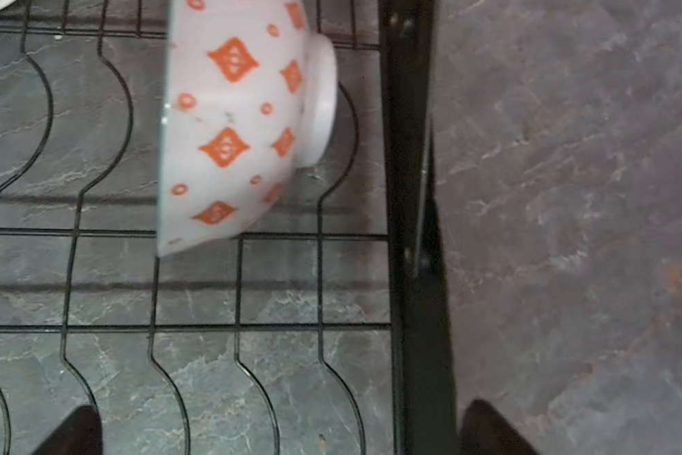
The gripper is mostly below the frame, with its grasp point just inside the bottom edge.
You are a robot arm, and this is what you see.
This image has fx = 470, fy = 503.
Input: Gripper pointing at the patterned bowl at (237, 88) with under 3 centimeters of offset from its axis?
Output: no
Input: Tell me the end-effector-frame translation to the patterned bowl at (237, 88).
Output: left by 0.8 centimeters, up by 4.9 centimeters and forward by 5.9 centimeters
